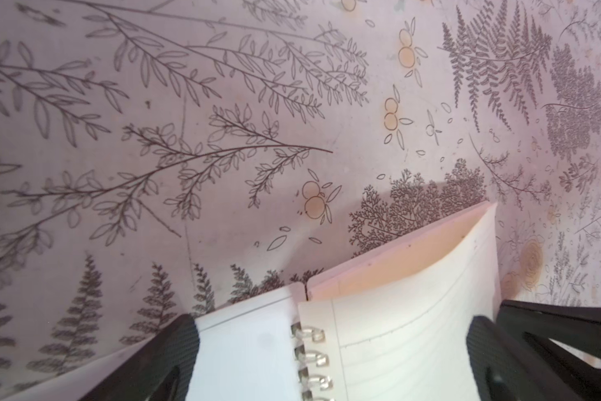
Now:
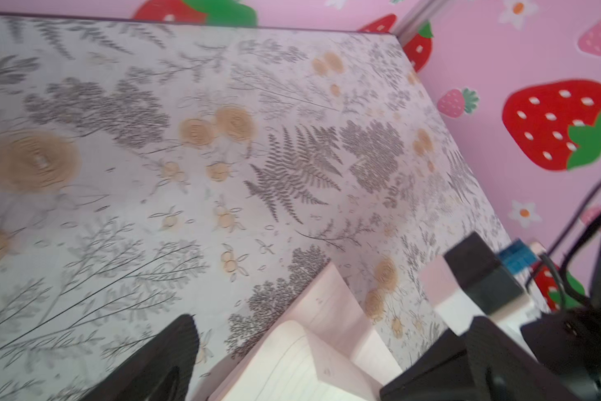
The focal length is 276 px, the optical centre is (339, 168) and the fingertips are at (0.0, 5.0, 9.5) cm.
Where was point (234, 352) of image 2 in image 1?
[355, 236]
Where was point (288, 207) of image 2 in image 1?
[473, 98]
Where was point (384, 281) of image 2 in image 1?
[526, 271]
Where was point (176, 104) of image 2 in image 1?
out of view
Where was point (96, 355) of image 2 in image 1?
[204, 114]
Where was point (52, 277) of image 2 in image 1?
out of view
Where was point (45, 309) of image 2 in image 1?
out of view
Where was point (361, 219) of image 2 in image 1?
[534, 178]
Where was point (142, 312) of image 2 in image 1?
[276, 99]
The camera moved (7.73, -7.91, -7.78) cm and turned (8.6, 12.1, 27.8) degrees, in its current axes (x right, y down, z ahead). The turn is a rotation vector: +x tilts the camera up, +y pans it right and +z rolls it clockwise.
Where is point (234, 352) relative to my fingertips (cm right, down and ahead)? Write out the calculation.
Same point in image 1: (355, 236)
Lens distortion: small
Without the rotation = (355, 236) rotated by (-8.6, -12.1, -27.8) degrees = (340, 278)
Parallax in x = 340 − 234 = 106 px
Pixels from centre = 340 − 339 = 1 px
Depth = (focal length × move right − pixels from centre × move ahead) / parallax = (276 × 7.73 − 1 × (-7.78)) / 106 = (2133.48 − (-7.78)) / 106 = 2141.26 / 106 = 20.2 cm
Right of the camera ≈ -7.7 cm
Down from the camera ≈ 12.6 cm
From the fingertips = (right, down, depth) − fingertips = (-7.7, 12.6, 20.2) − (0.0, 5.0, 9.5) = (-7.7, 7.6, 10.7) cm
Between the fingers? no
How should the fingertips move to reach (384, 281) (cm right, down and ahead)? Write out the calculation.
Same point in image 1: (526, 271)
Lens distortion: small
Without the rotation = (526, 271) rotated by (-8.6, -12.1, -27.8) degrees = (490, 223)
Parallax in x = 490 − 384 = 106 px
Pixels from centre = 490 − 339 = 151 px
Depth = (focal length × move right − pixels from centre × move ahead) / parallax = (276 × 7.73 − 151 × (-7.78)) / 106 = (2133.48 − (-1174.78)) / 106 = 3308.26 / 106 = 31.2 cm
Right of the camera ≈ 5.1 cm
Down from the camera ≈ 11.9 cm
From the fingertips = (right, down, depth) − fingertips = (5.1, 11.9, 31.2) − (0.0, 5.0, 9.5) = (5.1, 6.9, 21.7) cm
Between the fingers? no
